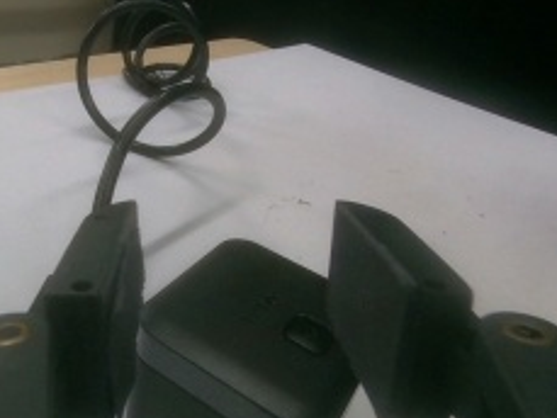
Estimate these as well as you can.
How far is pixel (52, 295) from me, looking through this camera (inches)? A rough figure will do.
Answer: 3 inches
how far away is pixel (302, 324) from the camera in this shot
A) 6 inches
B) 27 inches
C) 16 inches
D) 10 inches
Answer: A)
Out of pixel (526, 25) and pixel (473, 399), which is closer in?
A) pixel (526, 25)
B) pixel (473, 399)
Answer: B)
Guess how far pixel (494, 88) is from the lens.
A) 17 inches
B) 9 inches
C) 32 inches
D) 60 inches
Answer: C)
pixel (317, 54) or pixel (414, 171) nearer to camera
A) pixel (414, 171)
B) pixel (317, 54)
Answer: A)
